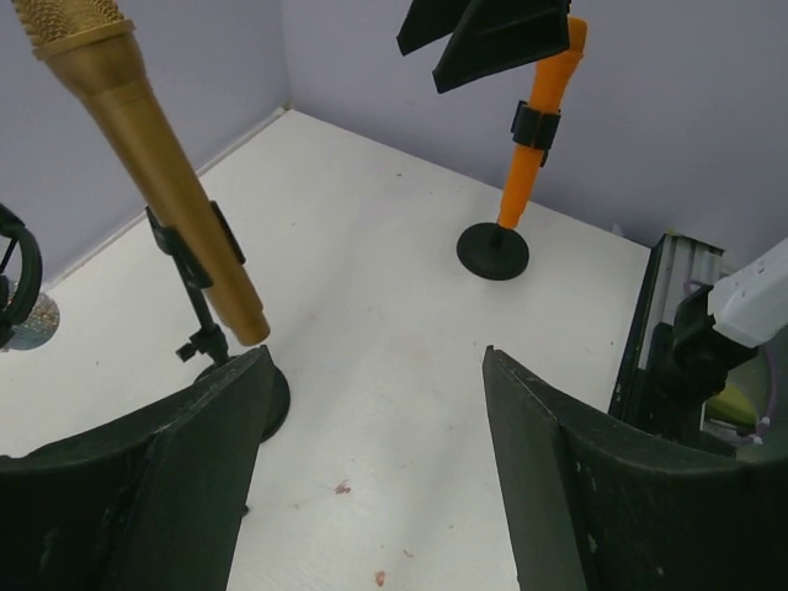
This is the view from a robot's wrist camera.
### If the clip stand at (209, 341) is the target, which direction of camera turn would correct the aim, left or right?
Left.

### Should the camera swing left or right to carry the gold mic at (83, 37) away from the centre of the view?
Right.

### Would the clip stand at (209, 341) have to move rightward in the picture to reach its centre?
Yes.

